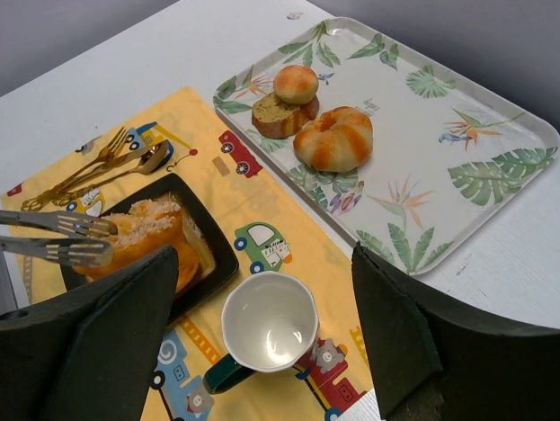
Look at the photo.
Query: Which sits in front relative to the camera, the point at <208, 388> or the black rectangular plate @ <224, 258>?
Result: point at <208, 388>
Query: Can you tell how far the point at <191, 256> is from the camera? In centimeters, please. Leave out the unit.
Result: 40.2
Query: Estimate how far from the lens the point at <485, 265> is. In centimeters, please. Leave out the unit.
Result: 39.6
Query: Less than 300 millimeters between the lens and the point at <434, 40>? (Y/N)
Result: N
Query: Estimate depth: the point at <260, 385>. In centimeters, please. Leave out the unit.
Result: 36.8
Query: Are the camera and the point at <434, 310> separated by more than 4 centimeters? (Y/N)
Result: Y
